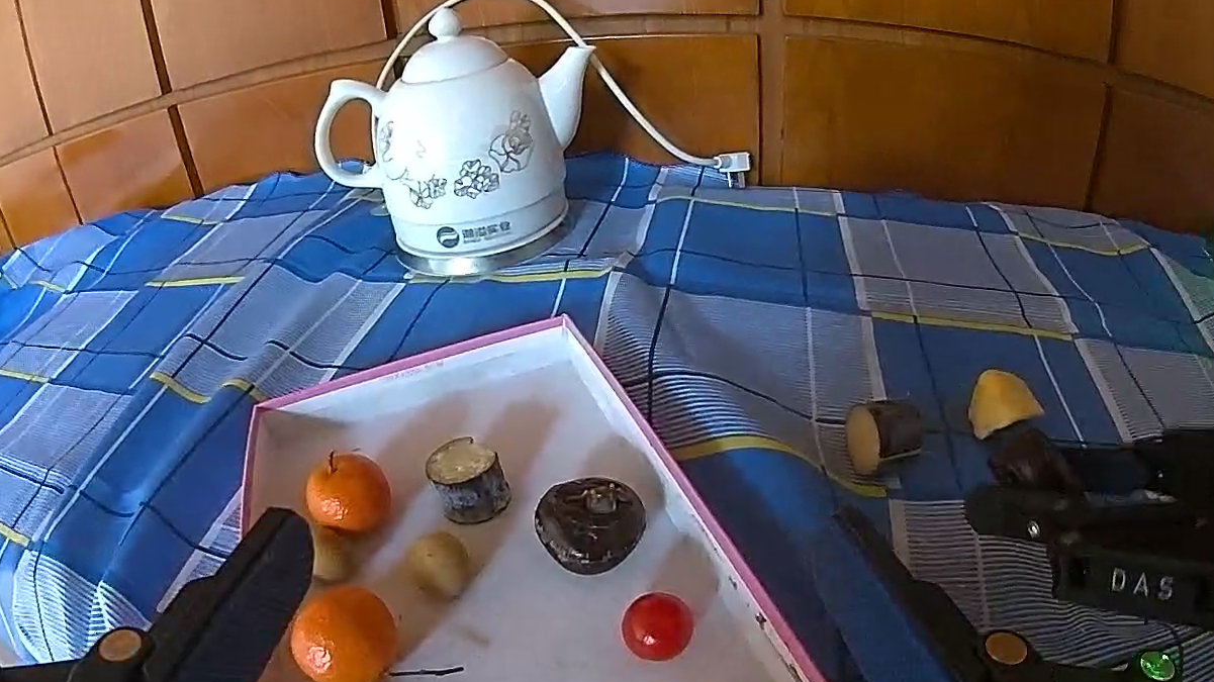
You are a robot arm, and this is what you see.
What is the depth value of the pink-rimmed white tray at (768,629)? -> The pink-rimmed white tray at (768,629) sits about 19.1 centimeters away.
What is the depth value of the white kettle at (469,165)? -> The white kettle at (469,165) sits about 43.3 centimeters away.
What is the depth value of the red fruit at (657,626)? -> The red fruit at (657,626) sits about 19.9 centimeters away.
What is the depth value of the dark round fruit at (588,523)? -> The dark round fruit at (588,523) sits about 23.9 centimeters away.
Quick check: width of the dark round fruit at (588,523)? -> Maybe 4.3 centimeters.
